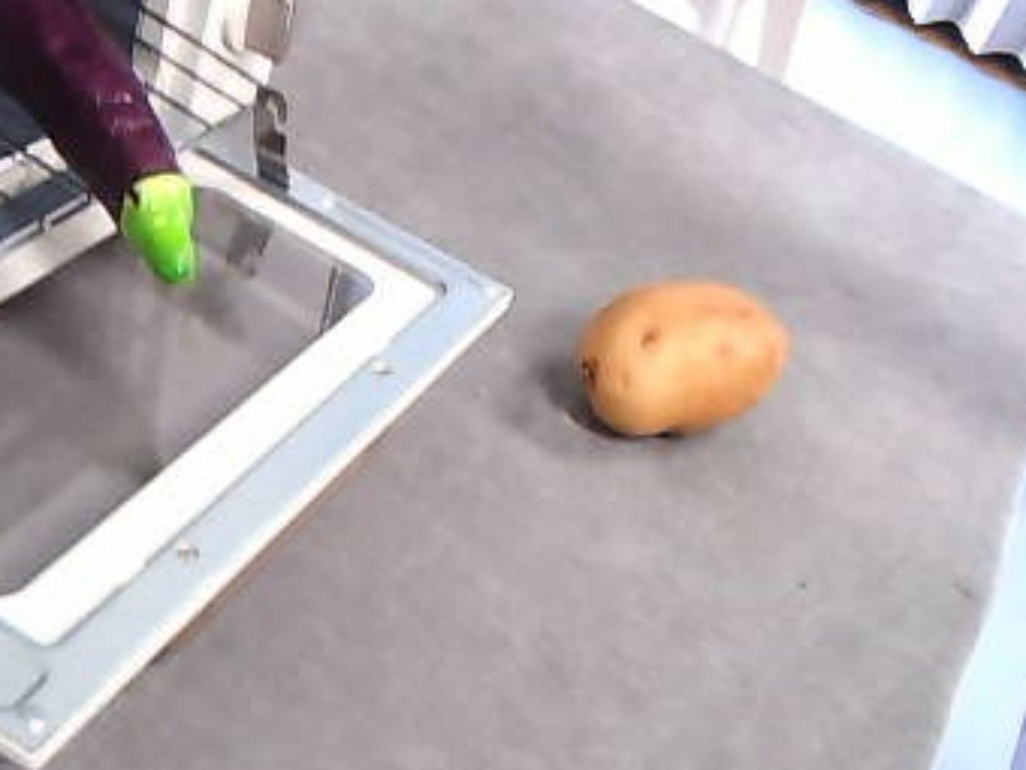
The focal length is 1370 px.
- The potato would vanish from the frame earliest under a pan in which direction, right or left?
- Left
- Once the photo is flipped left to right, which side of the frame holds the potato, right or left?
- Left
